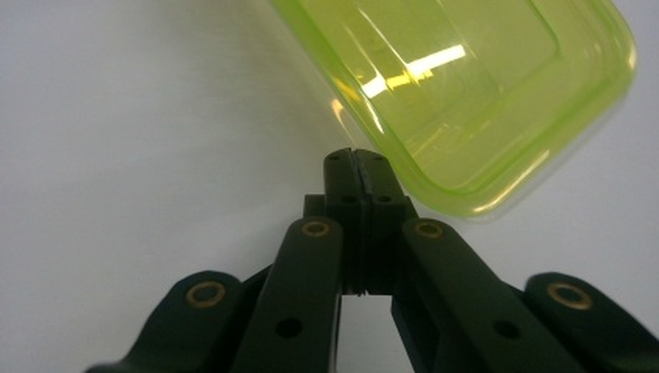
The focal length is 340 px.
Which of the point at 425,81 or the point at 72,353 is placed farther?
the point at 425,81

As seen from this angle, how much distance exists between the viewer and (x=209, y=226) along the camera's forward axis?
0.13 metres

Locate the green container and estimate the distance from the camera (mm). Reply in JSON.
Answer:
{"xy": [467, 94], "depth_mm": 167}

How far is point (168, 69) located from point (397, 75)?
9.9 cm

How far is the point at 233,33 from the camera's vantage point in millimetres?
143

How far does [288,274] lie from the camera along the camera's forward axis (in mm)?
63

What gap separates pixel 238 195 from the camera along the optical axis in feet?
0.44

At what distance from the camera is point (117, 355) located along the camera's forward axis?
0.12 metres

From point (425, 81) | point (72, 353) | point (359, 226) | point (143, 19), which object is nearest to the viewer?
point (359, 226)

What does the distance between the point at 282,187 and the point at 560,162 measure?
139mm

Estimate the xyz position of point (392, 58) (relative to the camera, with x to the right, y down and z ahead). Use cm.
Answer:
(3.0, -6.1, 16.0)

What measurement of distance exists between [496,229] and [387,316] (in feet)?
0.21

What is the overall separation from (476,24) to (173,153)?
16.0cm

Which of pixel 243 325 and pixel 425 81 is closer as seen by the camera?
pixel 243 325

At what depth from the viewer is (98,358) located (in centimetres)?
11.6

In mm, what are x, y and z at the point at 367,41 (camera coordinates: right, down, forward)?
(18, -68, 158)

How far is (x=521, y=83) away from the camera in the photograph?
0.17 meters

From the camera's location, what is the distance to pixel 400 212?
0.08 meters
